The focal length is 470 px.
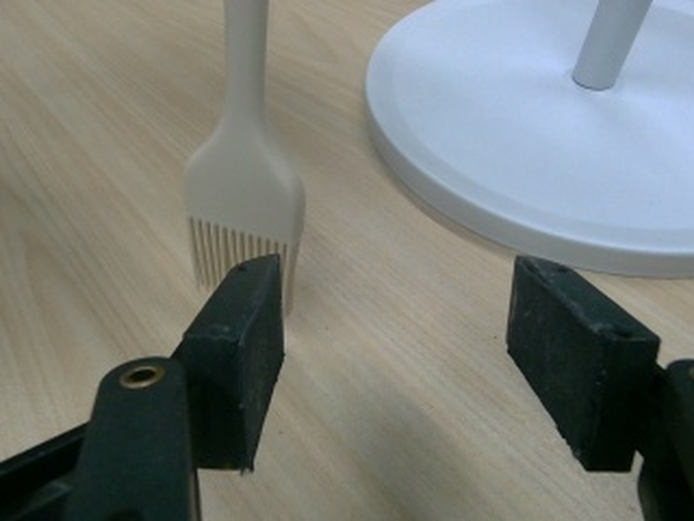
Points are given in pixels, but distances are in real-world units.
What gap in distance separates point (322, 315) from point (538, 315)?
82 millimetres

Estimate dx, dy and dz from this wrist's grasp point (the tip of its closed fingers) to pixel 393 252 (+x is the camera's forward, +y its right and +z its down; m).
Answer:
(0.058, 0.006, -0.009)

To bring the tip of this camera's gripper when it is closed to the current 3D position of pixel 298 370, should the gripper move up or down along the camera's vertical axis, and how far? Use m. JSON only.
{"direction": "down", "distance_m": 0.027}

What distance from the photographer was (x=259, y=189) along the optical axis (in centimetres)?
10.9

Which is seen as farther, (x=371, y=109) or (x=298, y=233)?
(x=371, y=109)

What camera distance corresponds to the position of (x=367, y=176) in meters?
0.20

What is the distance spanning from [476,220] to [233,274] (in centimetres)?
10.6

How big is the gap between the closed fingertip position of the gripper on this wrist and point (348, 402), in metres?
0.04

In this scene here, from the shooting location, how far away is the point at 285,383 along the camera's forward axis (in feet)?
0.47

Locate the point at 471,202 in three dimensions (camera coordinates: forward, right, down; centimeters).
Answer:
(16.7, 4.5, -2.0)

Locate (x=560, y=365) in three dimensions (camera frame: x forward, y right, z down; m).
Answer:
(0.080, 0.037, 0.018)

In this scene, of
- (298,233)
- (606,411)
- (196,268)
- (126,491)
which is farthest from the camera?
(196,268)

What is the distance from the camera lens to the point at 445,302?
0.512ft

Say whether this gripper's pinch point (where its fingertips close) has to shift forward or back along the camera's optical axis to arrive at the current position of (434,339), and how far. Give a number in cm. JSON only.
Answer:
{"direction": "forward", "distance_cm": 3.6}

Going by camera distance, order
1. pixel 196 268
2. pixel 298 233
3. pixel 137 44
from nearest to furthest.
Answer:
1. pixel 298 233
2. pixel 196 268
3. pixel 137 44

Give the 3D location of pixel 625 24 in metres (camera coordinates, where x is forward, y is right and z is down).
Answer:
(0.185, 0.112, -0.094)

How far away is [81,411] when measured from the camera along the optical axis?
0.460ft

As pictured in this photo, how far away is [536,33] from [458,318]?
0.566 feet

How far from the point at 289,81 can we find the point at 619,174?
162 millimetres

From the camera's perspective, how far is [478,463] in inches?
4.91

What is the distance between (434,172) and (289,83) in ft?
0.36

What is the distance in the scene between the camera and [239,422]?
7.1 cm

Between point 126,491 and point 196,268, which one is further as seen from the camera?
point 196,268

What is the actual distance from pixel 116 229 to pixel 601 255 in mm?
178

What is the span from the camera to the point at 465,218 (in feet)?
0.56

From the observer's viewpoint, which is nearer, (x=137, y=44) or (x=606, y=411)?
(x=606, y=411)

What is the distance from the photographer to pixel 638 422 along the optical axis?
0.07 metres
